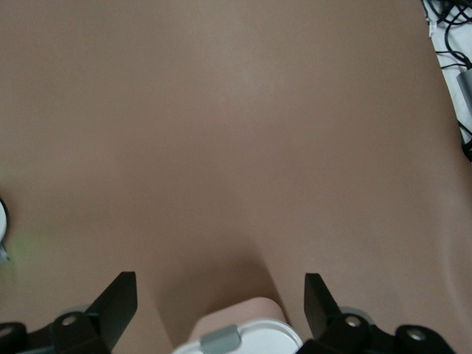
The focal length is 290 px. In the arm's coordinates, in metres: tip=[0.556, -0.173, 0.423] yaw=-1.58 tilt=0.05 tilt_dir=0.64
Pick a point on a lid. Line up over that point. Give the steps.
Lid: pixel (262, 335)
Where the gripper would land: (239, 200)
Gap right in the picture ≈ 0.037 m
Gap up in the picture ≈ -0.197 m
Picture right, in the arm's axes = (cos(yaw), sin(yaw)) = (cos(-1.58), sin(-1.58)) = (-0.009, -1.000)
Picture up, in the arm's axes = (-sin(yaw), cos(yaw)) = (1.000, -0.009)
Move = gap right * picture right + gap up * picture up = 0.037 * (-0.009, -1.000) + (-0.197) * (1.000, -0.009) = (-0.197, -0.035) m
New position = tip + move = (0.556, -0.173) + (-0.197, -0.035) = (0.359, -0.208) m
Distance to move = sqrt((-0.197)^2 + (-0.035)^2) = 0.200 m
Lined up to begin with (within 0.02 m)? 0.200 >= 0.02, so no
